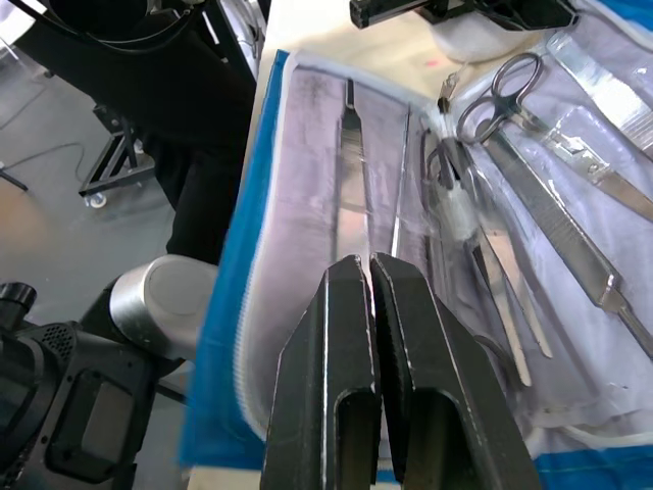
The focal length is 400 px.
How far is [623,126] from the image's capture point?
0.397ft

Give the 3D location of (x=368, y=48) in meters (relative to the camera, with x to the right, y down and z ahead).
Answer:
(0.031, -0.144, 0.299)

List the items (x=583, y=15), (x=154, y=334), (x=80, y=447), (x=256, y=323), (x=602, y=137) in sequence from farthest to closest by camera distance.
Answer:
(x=154, y=334), (x=80, y=447), (x=583, y=15), (x=602, y=137), (x=256, y=323)

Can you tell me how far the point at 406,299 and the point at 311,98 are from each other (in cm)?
10.8

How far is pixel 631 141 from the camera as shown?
0.12 metres

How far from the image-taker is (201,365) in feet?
0.29

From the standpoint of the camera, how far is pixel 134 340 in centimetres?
31.0

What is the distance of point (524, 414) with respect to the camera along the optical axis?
10.1 cm

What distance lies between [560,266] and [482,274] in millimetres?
22

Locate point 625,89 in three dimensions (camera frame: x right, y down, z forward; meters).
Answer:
(0.097, -0.049, 0.129)

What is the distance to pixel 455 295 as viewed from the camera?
124 mm

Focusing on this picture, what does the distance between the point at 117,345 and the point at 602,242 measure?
0.30 m

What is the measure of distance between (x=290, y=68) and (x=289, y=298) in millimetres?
97

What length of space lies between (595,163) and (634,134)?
0.02 m

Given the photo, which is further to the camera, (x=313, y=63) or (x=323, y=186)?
(x=313, y=63)

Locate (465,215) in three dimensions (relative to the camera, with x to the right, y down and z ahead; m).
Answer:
(0.048, -0.008, 0.139)

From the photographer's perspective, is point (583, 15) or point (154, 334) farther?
point (154, 334)

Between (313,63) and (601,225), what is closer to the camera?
(601,225)

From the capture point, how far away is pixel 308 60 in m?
0.16

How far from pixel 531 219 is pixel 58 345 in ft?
0.92

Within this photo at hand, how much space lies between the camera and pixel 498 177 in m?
0.14

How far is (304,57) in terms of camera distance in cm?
16.0

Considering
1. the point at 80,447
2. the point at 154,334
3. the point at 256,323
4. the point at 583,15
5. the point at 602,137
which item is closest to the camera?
the point at 256,323
